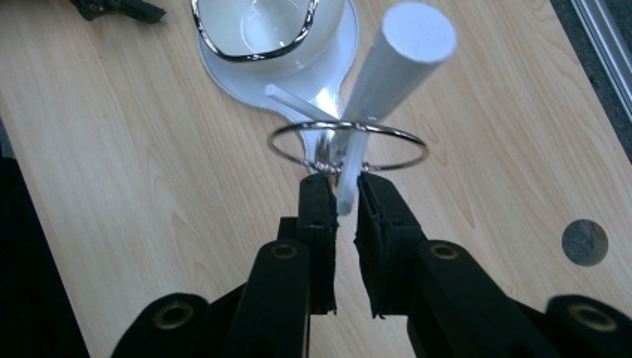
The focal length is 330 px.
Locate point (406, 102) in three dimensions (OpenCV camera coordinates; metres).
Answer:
(0.097, -0.082, 0.346)

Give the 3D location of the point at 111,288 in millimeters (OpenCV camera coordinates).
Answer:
(-204, 110, 321)

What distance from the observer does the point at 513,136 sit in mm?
348

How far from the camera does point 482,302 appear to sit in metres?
0.055

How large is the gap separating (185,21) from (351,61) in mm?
182

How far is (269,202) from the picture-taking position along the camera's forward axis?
1.093 ft

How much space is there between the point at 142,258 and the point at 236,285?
0.098 meters

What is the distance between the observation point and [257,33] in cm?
33.9

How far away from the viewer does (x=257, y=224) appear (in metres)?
0.331

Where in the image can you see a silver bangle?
[403, 142]

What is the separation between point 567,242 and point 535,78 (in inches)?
7.12

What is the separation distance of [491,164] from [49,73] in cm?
47.3

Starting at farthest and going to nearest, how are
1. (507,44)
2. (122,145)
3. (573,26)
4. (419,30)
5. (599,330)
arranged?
1. (573,26)
2. (507,44)
3. (122,145)
4. (419,30)
5. (599,330)

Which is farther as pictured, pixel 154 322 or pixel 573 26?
pixel 573 26

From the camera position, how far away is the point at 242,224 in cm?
33.0

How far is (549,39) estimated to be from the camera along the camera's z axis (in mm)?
358

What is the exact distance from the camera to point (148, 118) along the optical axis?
335 millimetres

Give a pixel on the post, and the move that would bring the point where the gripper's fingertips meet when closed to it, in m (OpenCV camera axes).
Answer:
(395, 67), offset (0.013, -0.037, -0.024)

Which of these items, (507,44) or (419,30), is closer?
(419,30)
